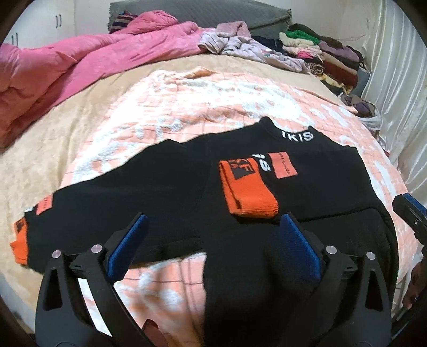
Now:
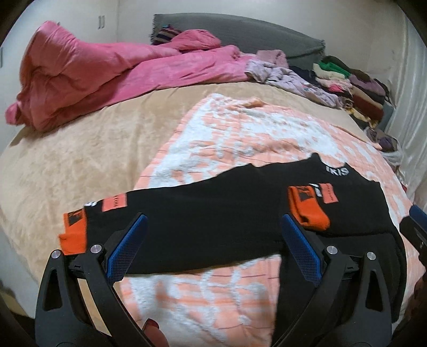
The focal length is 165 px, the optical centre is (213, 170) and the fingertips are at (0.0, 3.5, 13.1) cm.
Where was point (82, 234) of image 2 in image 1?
[24, 239]
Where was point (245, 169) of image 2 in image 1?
[161, 146]
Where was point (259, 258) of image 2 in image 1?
[171, 260]
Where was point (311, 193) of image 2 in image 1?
[253, 167]
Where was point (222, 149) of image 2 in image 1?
[142, 128]
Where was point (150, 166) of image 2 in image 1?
[74, 161]
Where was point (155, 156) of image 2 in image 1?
[81, 149]
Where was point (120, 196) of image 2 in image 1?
[48, 197]
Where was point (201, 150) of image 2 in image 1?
[121, 133]
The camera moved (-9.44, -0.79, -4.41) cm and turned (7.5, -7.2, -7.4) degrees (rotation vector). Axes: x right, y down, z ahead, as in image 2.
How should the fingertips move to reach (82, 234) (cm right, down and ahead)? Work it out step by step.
Same point in image 1: (24, 239)
Lens distortion: too large to triangulate
Estimated depth ~ 16.1 cm
Right of the camera ~ -18.2 cm
Down from the camera ~ 8.9 cm
Offset = (right, down, depth) - fingertips = (-18.2, 8.9, 16.1) - (0.0, 3.5, 13.1) = (-18.2, 5.4, 3.0) cm
Between the fingers? no
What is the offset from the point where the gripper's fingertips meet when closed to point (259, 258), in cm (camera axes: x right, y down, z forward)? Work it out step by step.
Same point in image 1: (171, 260)
Lens distortion: too large to triangulate
Estimated depth ~ 18.0 cm
Right of the camera ~ 5.8 cm
Down from the camera ~ 11.2 cm
Offset = (right, down, depth) - fingertips = (5.8, 11.2, 18.0) - (0.0, 3.5, 13.1) = (5.8, 7.7, 4.9) cm
Between the fingers? no
